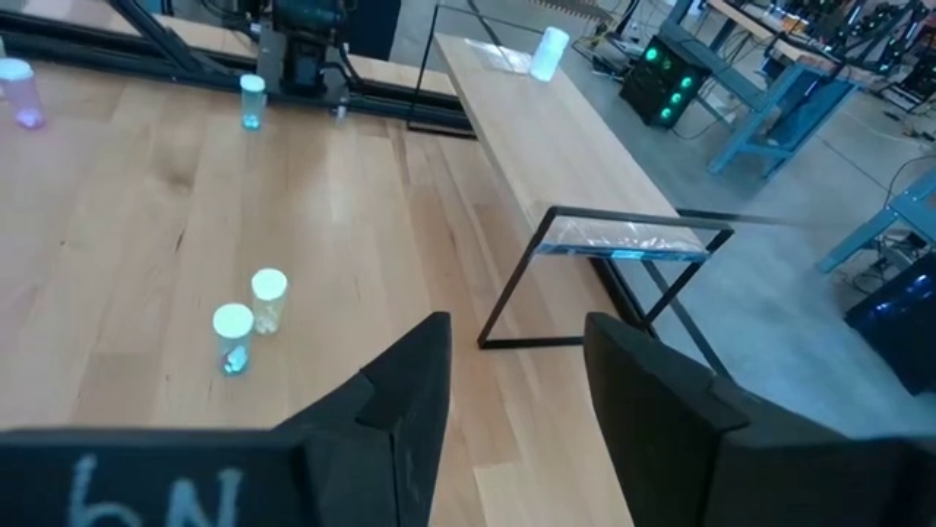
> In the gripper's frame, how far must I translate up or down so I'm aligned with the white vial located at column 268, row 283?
For the arm to point straight at the white vial located at column 268, row 283, its up/down shift in the gripper's own frame is 96 mm down.
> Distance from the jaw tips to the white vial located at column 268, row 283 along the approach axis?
Only counting the approach direction, the white vial located at column 268, row 283 is forward of the fingertip plane by 251 mm.
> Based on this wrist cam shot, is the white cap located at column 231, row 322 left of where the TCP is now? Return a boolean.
True
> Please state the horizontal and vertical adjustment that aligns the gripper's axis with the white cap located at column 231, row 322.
To center the white cap located at column 231, row 322 on the tool axis, the gripper moves 184 mm left and 110 mm down.
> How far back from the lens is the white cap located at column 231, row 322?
The camera sees the white cap located at column 231, row 322 at a depth of 344 mm.
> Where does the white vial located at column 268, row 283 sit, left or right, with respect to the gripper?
To line up with the white vial located at column 268, row 283, the gripper must shift left.
